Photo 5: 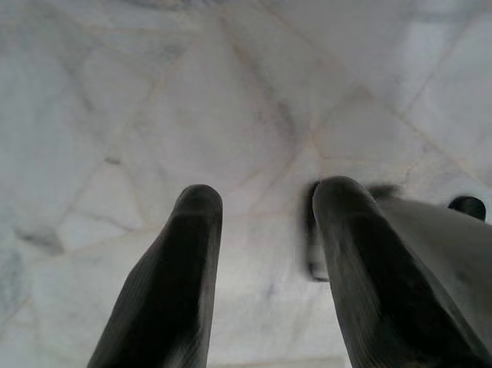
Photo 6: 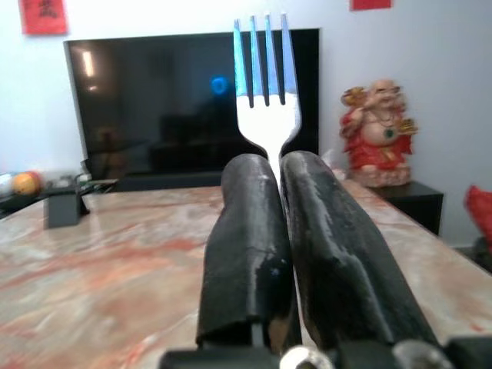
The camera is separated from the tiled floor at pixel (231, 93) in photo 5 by 0.62 m.
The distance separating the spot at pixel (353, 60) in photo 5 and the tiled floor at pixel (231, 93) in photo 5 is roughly 0.24 m.
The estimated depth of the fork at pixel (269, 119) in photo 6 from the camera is 0.11 m.
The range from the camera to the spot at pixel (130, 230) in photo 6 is 0.59 m.
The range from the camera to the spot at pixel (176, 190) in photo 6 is 0.86 m.
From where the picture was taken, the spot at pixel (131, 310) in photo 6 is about 0.36 m away.
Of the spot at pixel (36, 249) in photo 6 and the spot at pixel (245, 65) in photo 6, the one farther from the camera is the spot at pixel (36, 249) in photo 6.
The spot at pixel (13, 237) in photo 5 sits 0.68 m from the camera.
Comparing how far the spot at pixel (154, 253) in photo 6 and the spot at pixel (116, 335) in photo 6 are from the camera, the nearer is the spot at pixel (116, 335) in photo 6.
